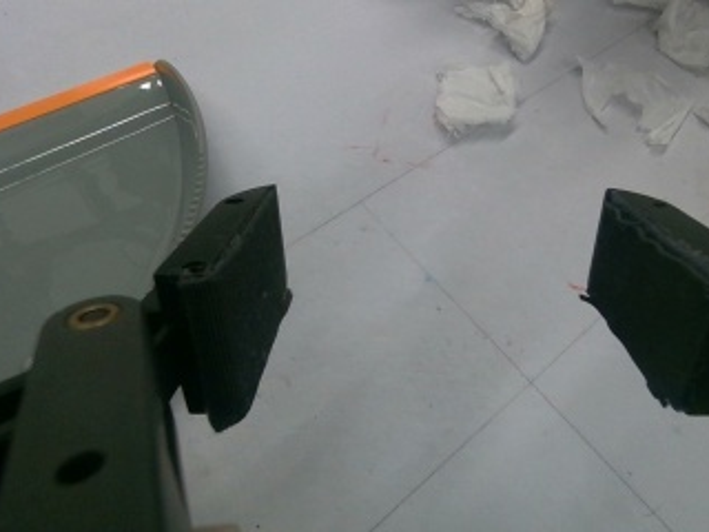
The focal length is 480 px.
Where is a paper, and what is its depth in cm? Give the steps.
Location: (477, 98)
Edge pixels: (436, 103), (516, 98)
Size in the image = sqrt((516 - 436)^2 + (103 - 98)^2) = 80 px
Physical size: about 3.7 cm
Distance = focal length * physical size / size in the image = 480 * 3.7 / 80 = 22.2 cm
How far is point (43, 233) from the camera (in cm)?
17.6
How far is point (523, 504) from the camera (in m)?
0.140
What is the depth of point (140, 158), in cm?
19.5
